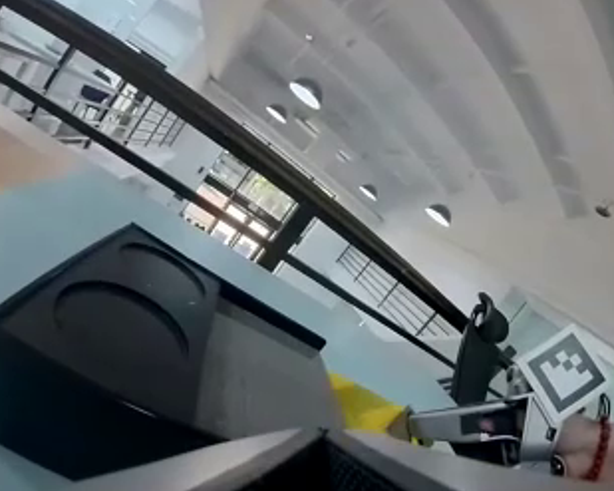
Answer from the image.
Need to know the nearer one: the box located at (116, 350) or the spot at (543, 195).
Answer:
box located at (116, 350)
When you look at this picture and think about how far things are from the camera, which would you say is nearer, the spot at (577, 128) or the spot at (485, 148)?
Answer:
spot at (577, 128)
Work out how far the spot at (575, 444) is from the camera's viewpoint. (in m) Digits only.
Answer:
0.16
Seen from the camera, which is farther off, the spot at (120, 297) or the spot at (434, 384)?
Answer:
spot at (434, 384)
